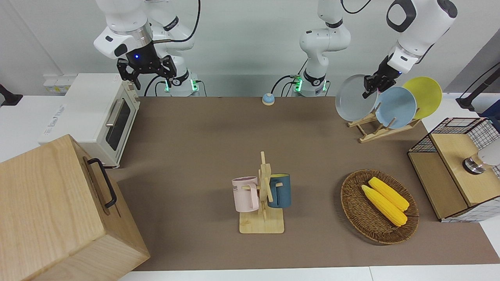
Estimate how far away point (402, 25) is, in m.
0.706
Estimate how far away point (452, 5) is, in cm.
63.8
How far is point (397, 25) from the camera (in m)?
0.717
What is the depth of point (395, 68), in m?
0.724
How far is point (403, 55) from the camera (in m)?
0.726
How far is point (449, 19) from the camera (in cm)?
63.4
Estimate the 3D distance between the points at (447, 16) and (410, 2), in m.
0.108
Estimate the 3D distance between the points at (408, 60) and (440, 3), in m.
0.152
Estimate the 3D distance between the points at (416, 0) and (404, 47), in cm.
12.4
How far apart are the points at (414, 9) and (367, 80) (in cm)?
23.2
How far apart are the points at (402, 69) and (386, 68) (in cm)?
7.7
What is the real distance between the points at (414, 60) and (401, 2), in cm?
17.2
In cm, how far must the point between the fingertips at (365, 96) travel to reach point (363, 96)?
1.8
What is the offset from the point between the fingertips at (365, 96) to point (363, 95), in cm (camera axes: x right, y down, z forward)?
-1.3, -0.5, -1.4
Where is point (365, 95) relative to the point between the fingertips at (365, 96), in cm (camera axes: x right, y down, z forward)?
-0.6, -0.3, -1.8
